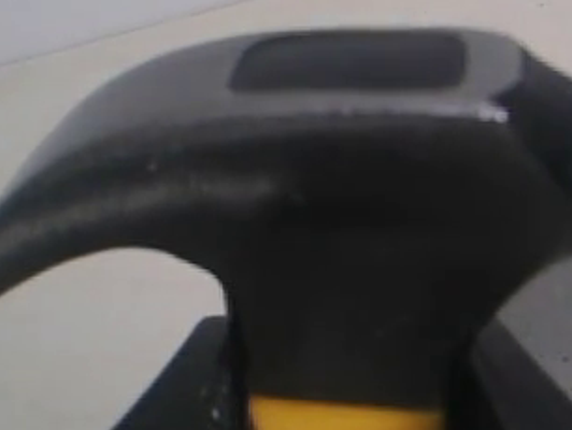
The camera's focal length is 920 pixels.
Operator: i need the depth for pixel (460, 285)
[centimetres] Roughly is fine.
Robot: 9
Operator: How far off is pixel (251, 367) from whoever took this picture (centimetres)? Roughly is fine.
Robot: 10
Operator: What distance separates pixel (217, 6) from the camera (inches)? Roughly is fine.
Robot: 26
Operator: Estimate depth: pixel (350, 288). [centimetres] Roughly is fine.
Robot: 9
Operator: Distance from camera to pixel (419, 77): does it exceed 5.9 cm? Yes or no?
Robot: Yes.
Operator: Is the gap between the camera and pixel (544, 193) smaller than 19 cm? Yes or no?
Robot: Yes.
